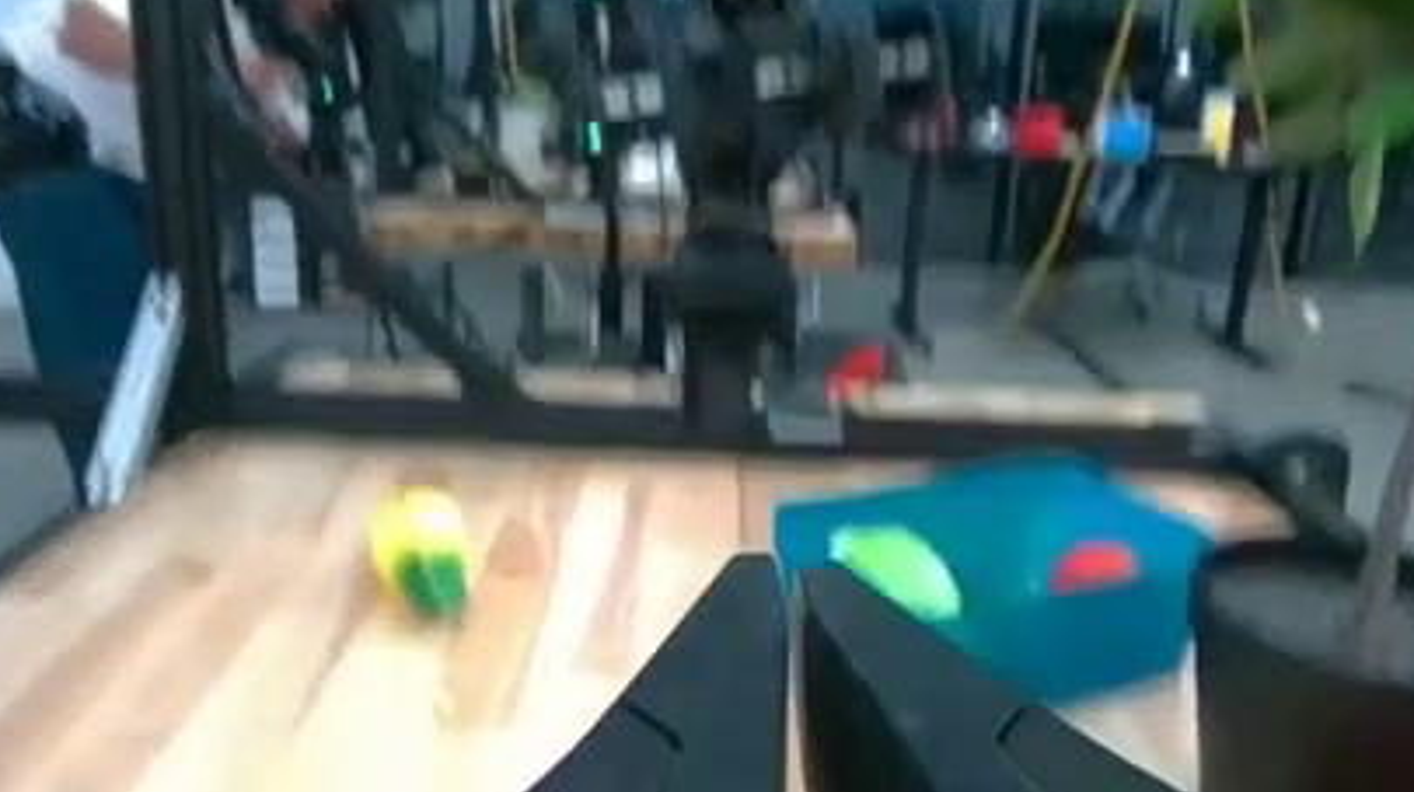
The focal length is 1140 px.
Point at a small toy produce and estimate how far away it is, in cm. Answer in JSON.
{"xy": [420, 553], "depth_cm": 55.1}
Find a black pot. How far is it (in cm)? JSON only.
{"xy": [1352, 758], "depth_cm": 35.9}
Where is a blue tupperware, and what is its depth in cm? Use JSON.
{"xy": [1003, 514], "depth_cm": 60.2}
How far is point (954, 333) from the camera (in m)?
4.48
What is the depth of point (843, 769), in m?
0.09
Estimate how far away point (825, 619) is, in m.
0.09
